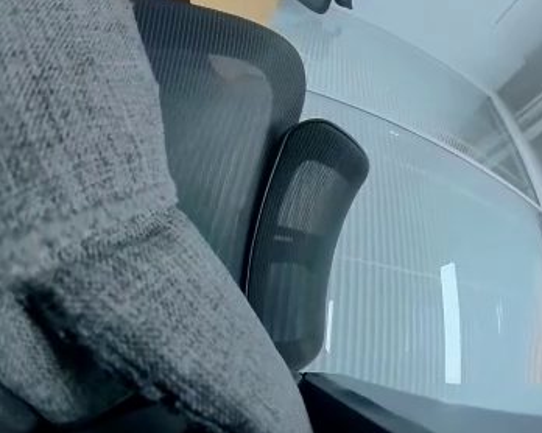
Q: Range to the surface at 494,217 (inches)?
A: 27.8 in
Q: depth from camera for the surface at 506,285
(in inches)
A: 22.6 in
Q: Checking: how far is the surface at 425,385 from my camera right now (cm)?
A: 39.4 cm
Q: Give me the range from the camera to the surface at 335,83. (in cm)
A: 81.4 cm
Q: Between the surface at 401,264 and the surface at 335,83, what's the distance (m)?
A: 0.687 m
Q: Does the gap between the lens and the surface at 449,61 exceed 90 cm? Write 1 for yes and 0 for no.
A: 1
